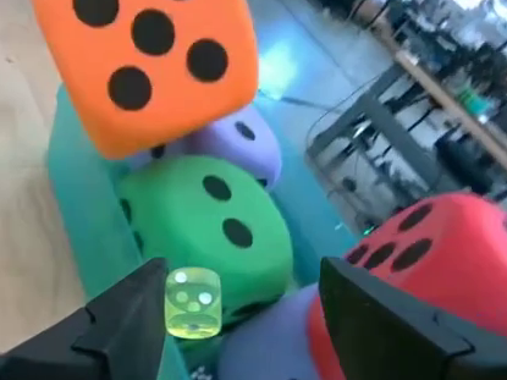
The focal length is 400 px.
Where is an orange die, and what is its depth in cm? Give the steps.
Position in the image: (155, 50)
Opposite edges: (60, 71), (257, 71)
Apparent span = 257 - 60 = 197 px
Actual span ≈ 7.6 cm
Distance = focal length × actual span / apparent span = 400 × 7.6 / 197 = 15.4 cm
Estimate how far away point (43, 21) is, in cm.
14.3
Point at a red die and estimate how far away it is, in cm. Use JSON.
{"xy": [447, 291], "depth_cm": 12.1}
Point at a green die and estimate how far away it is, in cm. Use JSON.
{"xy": [215, 233], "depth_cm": 17.7}
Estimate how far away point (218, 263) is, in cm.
16.7
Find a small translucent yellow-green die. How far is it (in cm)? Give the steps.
Position in the image: (193, 304)
Opposite edges: (193, 266), (193, 339)
Apparent span = 339 - 266 = 73 px
Actual span ≈ 1.9 cm
Distance = focal length × actual span / apparent span = 400 × 1.9 / 73 = 10.4 cm
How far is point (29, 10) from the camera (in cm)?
35.3
